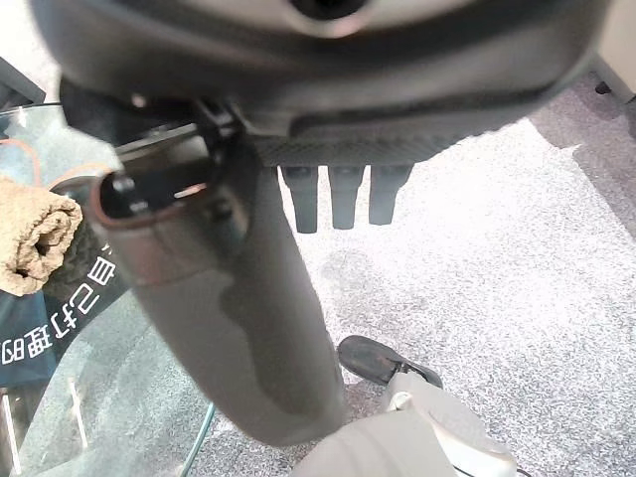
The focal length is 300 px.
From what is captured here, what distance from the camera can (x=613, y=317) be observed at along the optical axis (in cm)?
50.1

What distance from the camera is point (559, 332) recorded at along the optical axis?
0.510 metres

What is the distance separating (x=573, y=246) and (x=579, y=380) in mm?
227

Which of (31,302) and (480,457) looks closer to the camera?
(480,457)

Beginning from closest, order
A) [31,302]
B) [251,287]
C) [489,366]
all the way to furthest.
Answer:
[251,287] < [31,302] < [489,366]

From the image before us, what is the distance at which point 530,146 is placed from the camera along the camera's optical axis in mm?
594

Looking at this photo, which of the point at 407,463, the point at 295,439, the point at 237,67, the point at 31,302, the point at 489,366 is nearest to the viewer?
the point at 237,67

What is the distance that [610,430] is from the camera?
1.522 feet

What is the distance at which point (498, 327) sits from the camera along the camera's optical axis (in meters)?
0.526

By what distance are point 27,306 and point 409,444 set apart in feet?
1.211

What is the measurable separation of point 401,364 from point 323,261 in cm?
23.9

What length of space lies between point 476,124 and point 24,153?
0.501 metres

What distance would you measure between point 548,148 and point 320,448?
682 millimetres

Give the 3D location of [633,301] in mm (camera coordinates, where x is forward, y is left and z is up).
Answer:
(501, -537, -95)

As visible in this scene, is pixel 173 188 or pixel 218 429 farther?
pixel 218 429

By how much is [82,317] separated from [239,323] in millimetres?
307

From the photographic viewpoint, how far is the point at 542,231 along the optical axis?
55.2cm

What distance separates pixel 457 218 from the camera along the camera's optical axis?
583 mm

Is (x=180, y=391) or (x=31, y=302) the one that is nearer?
(x=31, y=302)

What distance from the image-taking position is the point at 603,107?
58.7 cm

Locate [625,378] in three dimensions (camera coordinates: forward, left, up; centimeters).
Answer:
(47.7, -50.3, -21.7)

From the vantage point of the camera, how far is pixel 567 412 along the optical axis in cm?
48.1

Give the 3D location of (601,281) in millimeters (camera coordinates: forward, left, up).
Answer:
(516, -493, -62)
